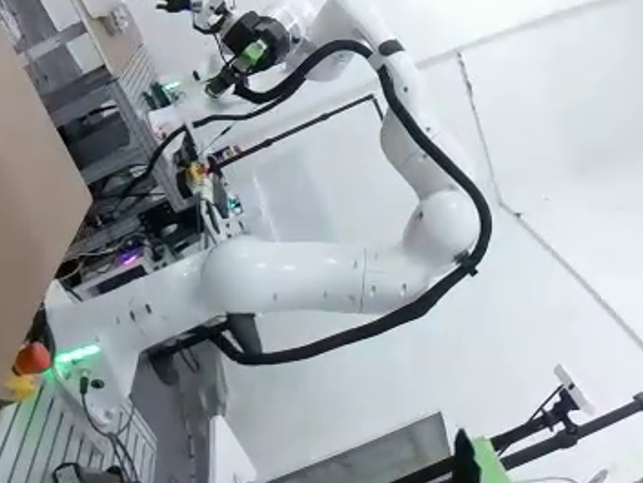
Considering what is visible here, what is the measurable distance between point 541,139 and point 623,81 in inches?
32.22

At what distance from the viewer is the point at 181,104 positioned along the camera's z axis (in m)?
2.712

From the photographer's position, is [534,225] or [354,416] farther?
[534,225]

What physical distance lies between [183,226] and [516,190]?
2846 mm

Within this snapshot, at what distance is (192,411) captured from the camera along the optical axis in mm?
4104

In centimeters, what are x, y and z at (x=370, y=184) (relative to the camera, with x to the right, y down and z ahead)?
(34.2, -39.1, 453.0)

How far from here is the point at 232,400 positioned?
438.5 centimetres

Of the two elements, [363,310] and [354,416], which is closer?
[363,310]

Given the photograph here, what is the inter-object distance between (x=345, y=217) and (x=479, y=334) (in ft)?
4.184

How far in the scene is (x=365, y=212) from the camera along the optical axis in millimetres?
4622

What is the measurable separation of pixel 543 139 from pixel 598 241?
1.004 m

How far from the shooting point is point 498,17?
4.325m

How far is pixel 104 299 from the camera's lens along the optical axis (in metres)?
1.024

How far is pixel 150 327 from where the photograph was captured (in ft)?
3.354

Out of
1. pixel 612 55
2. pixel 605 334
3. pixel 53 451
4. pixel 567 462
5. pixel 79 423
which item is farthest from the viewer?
pixel 612 55

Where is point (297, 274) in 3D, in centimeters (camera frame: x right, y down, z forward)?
(-3.6, 5.0, 100.8)

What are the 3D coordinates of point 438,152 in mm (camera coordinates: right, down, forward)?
(181, -139, 1006)

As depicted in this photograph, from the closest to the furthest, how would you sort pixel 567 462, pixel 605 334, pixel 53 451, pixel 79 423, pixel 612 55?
pixel 53 451, pixel 79 423, pixel 567 462, pixel 605 334, pixel 612 55

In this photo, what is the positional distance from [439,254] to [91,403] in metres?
0.620

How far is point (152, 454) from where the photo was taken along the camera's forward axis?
4.128 feet

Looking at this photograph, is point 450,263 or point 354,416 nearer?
point 450,263

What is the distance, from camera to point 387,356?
4126 millimetres

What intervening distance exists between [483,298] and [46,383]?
3572 mm
